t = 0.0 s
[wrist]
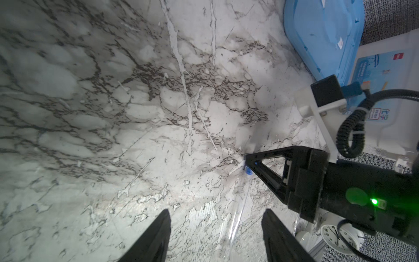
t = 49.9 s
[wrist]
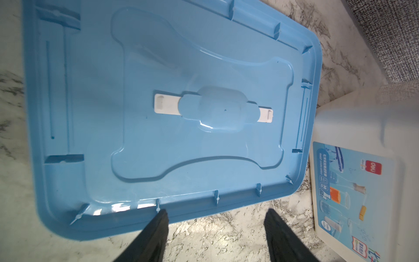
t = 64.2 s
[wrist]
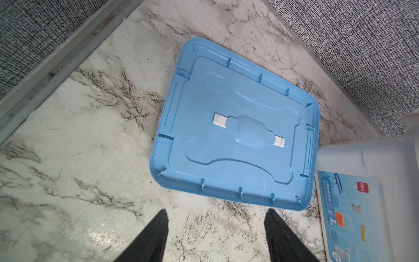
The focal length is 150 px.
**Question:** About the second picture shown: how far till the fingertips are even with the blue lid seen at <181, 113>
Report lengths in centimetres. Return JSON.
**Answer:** {"estimate_cm": 9.6}

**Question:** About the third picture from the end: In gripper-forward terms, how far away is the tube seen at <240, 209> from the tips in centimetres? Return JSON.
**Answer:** {"estimate_cm": 10.8}

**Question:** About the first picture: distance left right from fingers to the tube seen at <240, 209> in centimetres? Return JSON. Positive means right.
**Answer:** {"right_cm": 4.4}

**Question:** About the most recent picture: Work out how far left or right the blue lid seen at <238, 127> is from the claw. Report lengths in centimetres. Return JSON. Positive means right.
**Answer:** {"right_cm": 4.7}

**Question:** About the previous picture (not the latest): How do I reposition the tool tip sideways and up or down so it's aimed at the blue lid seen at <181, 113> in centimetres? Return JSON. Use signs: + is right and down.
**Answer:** {"right_cm": -3.6, "down_cm": -3.4}

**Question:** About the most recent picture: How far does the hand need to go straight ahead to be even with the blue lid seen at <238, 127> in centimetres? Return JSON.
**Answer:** {"estimate_cm": 19.5}

